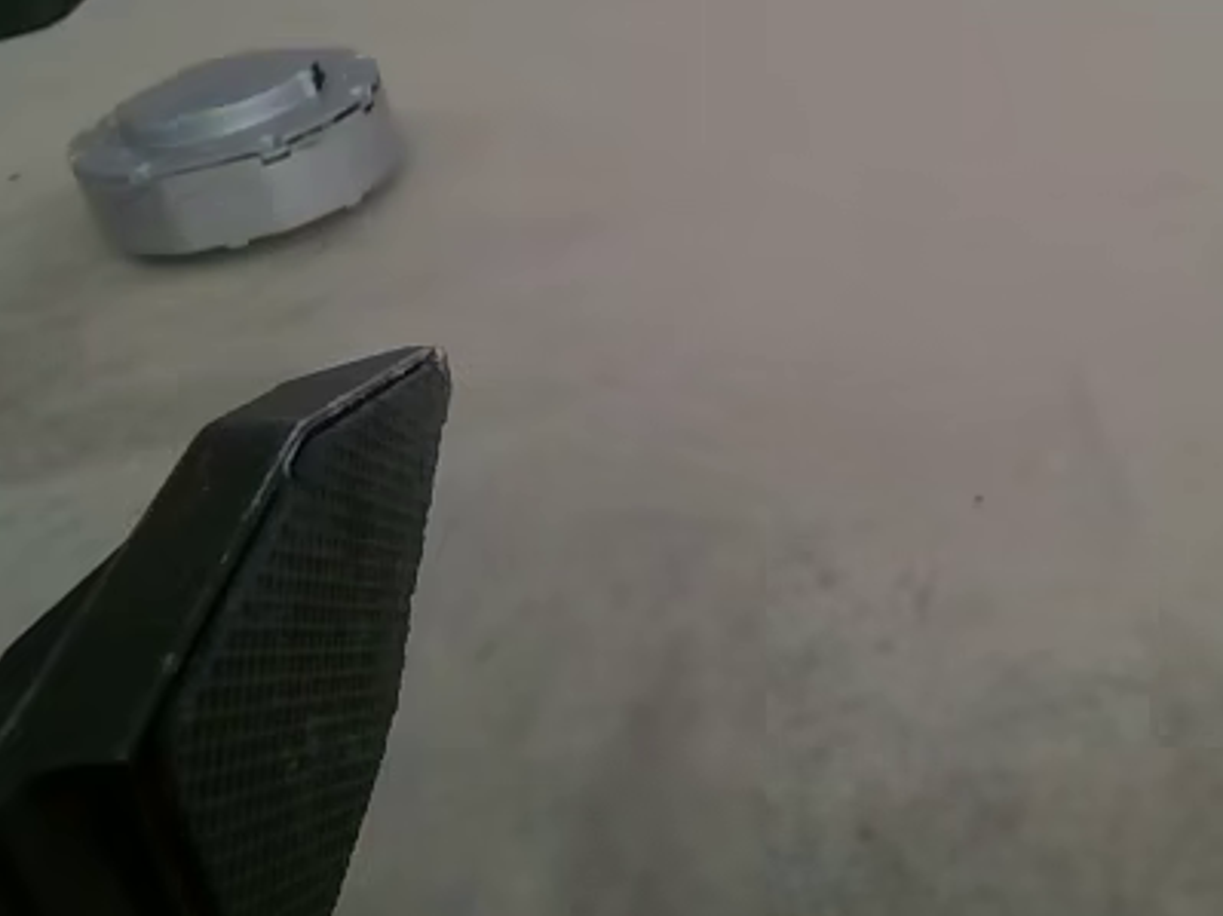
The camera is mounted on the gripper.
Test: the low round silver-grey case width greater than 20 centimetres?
No.

